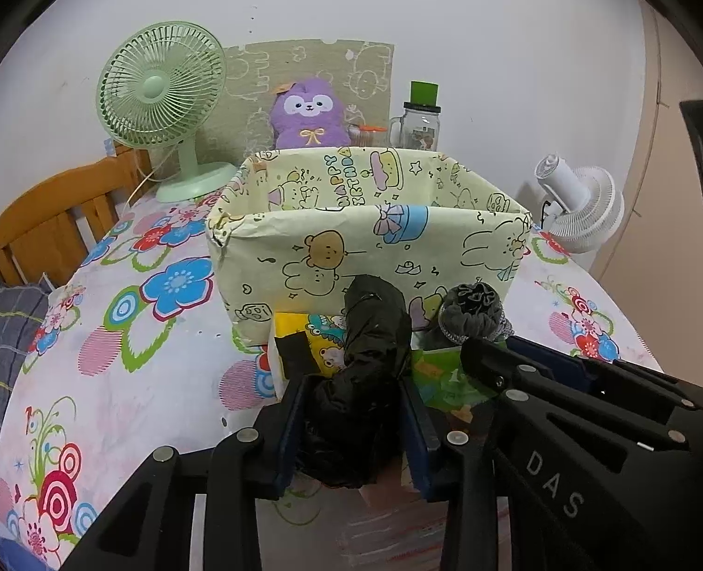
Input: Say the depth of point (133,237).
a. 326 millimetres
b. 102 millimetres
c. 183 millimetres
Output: a.
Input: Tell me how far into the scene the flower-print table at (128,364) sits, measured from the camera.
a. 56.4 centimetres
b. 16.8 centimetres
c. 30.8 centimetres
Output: b.
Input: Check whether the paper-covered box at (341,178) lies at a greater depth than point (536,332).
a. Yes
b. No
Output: a.
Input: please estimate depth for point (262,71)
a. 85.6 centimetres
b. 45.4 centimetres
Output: b.
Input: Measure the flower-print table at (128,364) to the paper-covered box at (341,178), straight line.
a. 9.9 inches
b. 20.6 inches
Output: a.
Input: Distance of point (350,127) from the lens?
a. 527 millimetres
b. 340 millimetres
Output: a.
